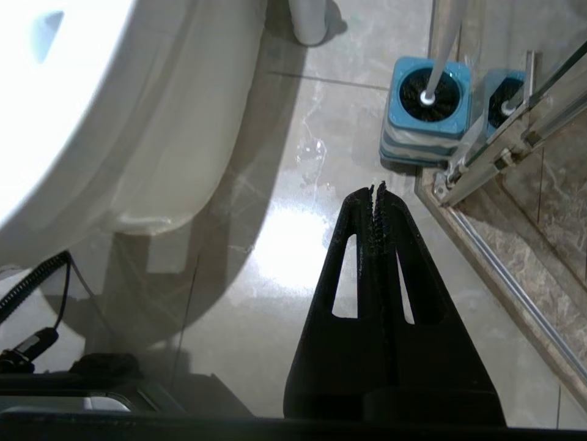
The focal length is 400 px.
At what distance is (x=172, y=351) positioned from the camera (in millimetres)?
648

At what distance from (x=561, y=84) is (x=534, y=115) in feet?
0.133

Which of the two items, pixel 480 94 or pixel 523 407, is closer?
pixel 480 94

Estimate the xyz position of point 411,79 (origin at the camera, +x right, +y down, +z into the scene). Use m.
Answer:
(0.153, -0.184, 0.503)

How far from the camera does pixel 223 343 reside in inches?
25.42

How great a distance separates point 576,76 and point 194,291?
22.98 inches

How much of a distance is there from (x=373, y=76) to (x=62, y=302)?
0.656 m

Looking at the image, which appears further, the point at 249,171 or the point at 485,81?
the point at 249,171

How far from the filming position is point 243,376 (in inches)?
24.48

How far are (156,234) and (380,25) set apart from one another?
21.29 inches

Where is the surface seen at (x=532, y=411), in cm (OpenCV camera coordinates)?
(34.9, 28.0, 54.0)

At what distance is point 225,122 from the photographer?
2.099 ft

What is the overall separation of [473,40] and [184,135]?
473mm

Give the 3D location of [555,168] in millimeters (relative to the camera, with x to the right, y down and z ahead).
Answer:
(420, -84, 592)

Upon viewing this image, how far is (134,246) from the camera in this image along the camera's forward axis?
2.273ft

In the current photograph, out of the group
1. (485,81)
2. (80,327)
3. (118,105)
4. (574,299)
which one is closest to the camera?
(118,105)

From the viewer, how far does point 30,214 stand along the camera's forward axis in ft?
0.909

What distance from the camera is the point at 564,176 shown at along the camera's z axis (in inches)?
23.15

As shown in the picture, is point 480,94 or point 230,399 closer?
point 480,94

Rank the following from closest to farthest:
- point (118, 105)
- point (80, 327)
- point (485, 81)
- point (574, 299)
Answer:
1. point (118, 105)
2. point (485, 81)
3. point (574, 299)
4. point (80, 327)

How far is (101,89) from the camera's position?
0.277m

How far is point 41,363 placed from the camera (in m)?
0.675

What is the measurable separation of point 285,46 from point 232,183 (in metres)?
0.266
